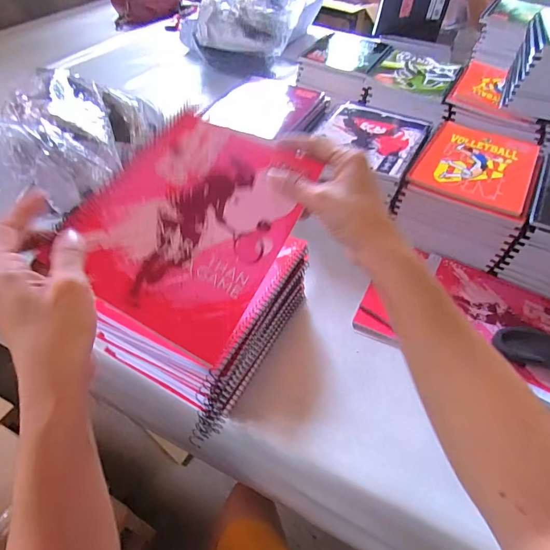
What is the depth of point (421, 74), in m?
0.771
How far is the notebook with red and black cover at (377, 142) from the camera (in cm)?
59.0
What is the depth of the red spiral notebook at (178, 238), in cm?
31.8
